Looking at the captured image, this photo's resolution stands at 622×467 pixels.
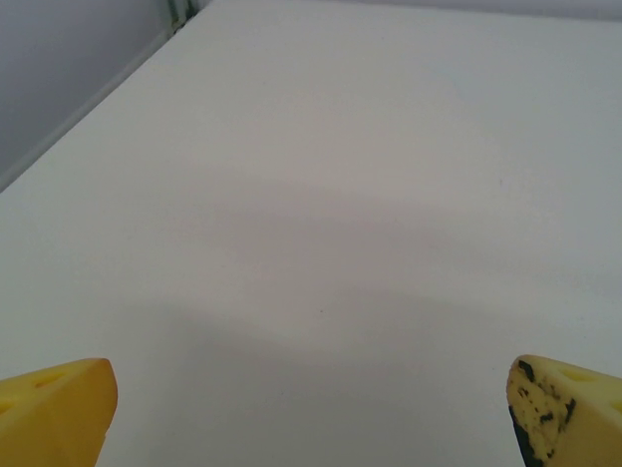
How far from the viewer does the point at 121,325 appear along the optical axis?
17.5cm

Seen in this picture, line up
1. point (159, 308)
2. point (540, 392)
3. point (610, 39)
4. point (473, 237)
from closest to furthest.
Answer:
1. point (540, 392)
2. point (159, 308)
3. point (473, 237)
4. point (610, 39)

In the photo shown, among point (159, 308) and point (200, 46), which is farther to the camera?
point (200, 46)

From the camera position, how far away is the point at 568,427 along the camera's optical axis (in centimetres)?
7.3

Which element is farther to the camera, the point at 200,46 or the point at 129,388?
the point at 200,46

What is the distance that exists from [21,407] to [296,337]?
0.112 metres

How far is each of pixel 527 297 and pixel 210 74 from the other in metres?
0.278

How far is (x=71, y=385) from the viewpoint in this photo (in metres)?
0.078

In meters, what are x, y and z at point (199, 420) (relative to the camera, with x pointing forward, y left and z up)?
(0.148, 0.043, -0.072)

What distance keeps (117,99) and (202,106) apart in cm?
7.1

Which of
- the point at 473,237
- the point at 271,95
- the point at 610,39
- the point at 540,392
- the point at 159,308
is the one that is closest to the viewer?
the point at 540,392

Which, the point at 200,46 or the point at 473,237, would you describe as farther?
the point at 200,46

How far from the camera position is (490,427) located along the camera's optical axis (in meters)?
0.144

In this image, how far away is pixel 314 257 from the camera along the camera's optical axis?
0.196 m

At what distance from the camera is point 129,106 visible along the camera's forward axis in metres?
0.291

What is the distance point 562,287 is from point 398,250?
76mm

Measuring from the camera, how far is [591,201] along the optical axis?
21.5 centimetres

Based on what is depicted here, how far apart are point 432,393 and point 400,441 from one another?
0.022m

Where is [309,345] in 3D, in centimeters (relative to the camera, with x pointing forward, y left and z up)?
(16.7, 0.1, -4.8)

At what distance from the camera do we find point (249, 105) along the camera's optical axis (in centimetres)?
28.5

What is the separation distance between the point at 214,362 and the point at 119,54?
0.350 m

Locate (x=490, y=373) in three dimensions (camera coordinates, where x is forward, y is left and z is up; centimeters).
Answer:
(15.7, -7.2, -5.6)

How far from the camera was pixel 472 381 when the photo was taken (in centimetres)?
15.5
